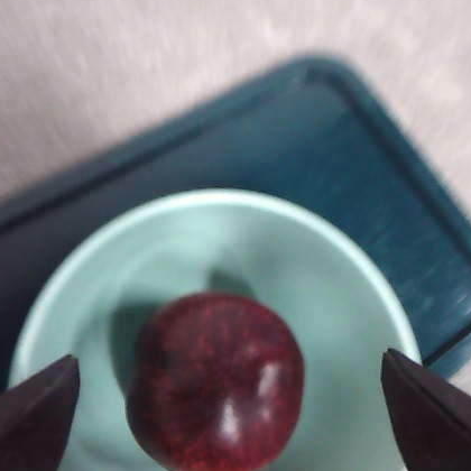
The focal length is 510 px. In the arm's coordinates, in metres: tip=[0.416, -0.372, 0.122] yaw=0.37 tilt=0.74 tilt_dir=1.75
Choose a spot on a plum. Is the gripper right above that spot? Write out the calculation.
Plum: pixel (215, 386)
Going straight down, the gripper lands at: (220, 379)
Error right in the image ≈ -0.001 m
Error up in the image ≈ -0.002 m
Image right, in the arm's axes = (cos(yaw), sin(yaw)) = (cos(0.37), sin(0.37)) = (0.932, 0.362)
Image up, in the arm's axes = (-sin(yaw), cos(yaw)) = (-0.362, 0.932)
Move = error right · image right + error up · image up = -0.001 · (0.932, 0.362) + (-0.002) · (-0.362, 0.932) = (0.000, -0.002) m
New position = tip + move = (0.416, -0.372) + (0.000, -0.002) = (0.416, -0.374) m
Length of the move = √(0.000² + (-0.002)²) = 0.002 m
Lined up (within 0.02 m)? 0.002 < 0.02, so yes
